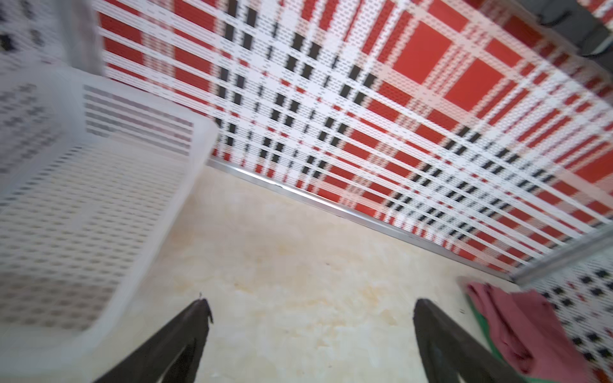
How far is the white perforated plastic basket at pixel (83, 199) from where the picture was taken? Around 321 millimeters
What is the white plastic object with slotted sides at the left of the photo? Basket
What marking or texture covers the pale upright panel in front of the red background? Rows of small holes
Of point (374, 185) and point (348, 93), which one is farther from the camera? Point (374, 185)
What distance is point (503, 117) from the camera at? Around 419 millimeters
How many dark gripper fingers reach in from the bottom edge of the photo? Two
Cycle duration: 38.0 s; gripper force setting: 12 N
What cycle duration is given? The cycle duration is 38.0 s.
